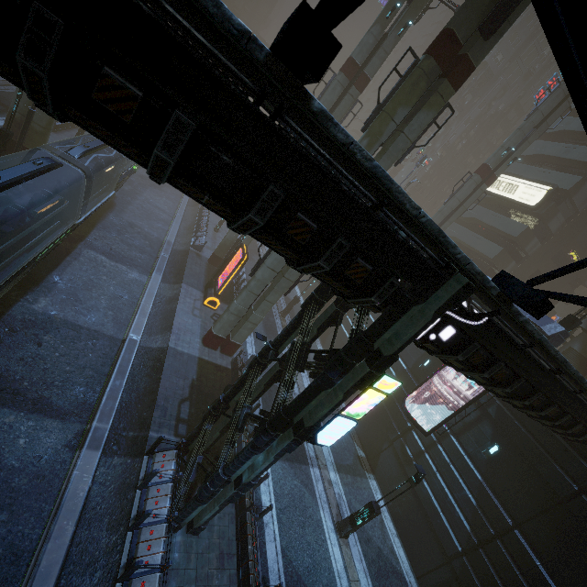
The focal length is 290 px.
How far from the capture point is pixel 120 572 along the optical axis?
27.7 ft

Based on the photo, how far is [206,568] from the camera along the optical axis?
32.3 feet

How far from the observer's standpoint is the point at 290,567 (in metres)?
11.6

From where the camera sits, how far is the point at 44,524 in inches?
354

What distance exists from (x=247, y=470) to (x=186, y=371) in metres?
7.91

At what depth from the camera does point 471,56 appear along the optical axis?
12.4 meters

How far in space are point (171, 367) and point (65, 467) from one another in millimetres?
5625

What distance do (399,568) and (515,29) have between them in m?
69.4

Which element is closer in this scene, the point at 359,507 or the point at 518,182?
the point at 359,507

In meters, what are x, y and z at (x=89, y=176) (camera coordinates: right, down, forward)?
(-11.48, -6.58, 16.52)

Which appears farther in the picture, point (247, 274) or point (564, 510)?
point (247, 274)

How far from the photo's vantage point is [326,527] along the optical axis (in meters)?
14.0

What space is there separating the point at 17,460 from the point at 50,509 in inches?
76.9

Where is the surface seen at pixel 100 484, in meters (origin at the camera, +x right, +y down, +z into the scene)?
(-6.89, 6.82, 10.47)

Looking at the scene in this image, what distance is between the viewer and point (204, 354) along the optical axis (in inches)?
688

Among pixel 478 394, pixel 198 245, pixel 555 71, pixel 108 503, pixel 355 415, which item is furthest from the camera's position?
pixel 555 71

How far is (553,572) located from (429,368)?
33.2ft

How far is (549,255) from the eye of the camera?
110 ft

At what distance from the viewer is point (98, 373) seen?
13.6 metres

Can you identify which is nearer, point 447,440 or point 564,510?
point 564,510

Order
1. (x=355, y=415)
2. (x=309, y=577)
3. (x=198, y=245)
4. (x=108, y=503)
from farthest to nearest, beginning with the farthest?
(x=198, y=245), (x=309, y=577), (x=108, y=503), (x=355, y=415)

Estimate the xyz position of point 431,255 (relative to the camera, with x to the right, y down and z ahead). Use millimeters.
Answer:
(2346, -647, 4988)

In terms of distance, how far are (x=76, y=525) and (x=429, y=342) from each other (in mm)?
11556
